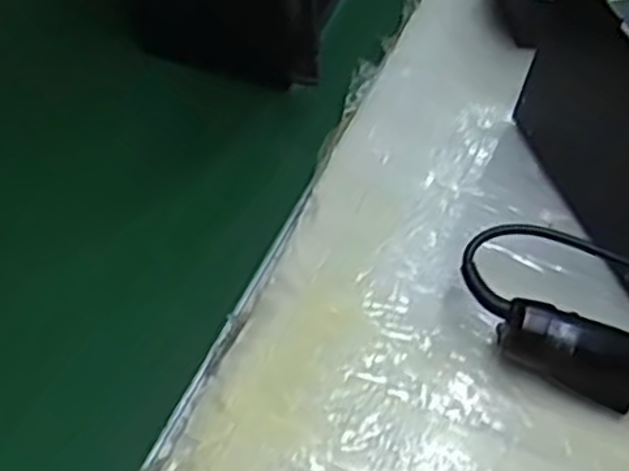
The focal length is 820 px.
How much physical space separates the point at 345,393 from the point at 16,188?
365mm

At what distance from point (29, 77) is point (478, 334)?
1.311 ft

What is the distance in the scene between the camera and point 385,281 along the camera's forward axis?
0.523 metres

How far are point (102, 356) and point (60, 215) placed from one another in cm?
13.0

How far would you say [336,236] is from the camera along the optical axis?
0.544 metres

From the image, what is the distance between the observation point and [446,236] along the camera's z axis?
1.805 feet

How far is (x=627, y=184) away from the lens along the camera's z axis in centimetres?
51.3

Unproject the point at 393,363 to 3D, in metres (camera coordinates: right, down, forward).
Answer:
(0.047, 0.077, 0.487)

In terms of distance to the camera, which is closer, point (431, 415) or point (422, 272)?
point (431, 415)

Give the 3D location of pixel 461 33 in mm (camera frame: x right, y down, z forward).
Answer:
(125, -171, 689)

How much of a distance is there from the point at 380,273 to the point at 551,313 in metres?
0.112

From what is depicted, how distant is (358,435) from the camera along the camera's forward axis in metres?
0.454

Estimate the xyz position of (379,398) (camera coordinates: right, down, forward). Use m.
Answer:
(0.037, 0.094, 0.470)

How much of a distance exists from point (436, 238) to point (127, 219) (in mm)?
272

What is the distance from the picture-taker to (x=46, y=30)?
0.627m

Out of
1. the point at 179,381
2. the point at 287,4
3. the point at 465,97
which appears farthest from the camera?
the point at 179,381

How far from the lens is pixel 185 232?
2.209ft

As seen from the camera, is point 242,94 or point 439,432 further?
point 242,94

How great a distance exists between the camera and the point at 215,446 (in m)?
0.444

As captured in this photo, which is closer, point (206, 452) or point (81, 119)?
point (206, 452)

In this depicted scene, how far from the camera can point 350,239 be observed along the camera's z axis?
0.545 m

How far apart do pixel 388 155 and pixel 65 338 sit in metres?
0.334

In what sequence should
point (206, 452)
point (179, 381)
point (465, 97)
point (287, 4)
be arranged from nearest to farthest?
point (206, 452)
point (287, 4)
point (465, 97)
point (179, 381)
